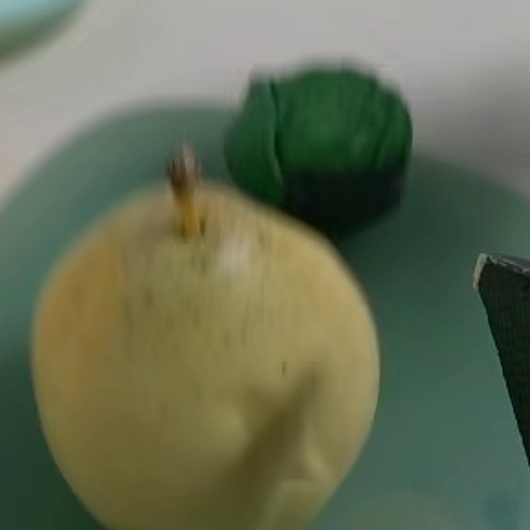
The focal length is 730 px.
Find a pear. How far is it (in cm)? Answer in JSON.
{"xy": [204, 356], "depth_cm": 11.8}
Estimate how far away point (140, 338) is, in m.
0.120
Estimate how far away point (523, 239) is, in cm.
24.4
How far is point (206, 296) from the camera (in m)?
0.119
